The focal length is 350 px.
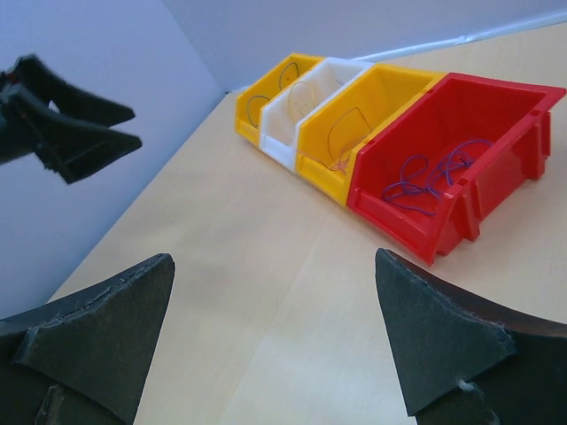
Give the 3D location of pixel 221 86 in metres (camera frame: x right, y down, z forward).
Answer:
(-0.176, -0.357, 0.968)

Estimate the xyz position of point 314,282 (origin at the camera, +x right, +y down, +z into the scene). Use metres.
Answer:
(0.032, 0.074, 0.384)

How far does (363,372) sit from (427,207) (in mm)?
182

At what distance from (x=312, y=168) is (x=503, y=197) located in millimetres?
211

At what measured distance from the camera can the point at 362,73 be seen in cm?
48.2

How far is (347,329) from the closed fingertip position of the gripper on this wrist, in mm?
211

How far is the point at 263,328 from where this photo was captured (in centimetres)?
37.7

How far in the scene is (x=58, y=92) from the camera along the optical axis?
15.55 inches

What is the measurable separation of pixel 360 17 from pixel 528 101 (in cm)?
42.6

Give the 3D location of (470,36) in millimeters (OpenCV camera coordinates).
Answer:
(303, -292, 566)

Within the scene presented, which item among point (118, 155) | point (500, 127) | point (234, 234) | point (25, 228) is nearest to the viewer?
point (500, 127)

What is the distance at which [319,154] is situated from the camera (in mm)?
500

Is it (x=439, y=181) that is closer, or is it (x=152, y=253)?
(x=439, y=181)

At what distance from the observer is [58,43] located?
675 millimetres

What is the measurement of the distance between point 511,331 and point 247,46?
0.866 metres

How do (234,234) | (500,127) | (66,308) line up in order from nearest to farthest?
(66,308) < (500,127) < (234,234)

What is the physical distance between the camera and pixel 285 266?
420 millimetres

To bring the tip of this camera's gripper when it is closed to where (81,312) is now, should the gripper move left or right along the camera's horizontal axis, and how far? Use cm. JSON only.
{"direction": "left", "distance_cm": 4.5}

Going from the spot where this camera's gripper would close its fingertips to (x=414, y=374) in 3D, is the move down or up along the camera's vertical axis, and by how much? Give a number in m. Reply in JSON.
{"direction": "down", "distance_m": 0.030}

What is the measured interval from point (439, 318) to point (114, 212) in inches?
32.15

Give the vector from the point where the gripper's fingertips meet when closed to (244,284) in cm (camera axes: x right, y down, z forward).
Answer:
(-4.4, 6.7, 28.3)

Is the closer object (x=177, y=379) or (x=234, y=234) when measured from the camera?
(x=177, y=379)

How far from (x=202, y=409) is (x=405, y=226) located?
0.876ft

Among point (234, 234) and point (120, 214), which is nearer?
point (234, 234)

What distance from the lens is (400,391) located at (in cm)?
27.4

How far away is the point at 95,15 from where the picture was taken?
2.355 ft

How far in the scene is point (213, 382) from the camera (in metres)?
0.360
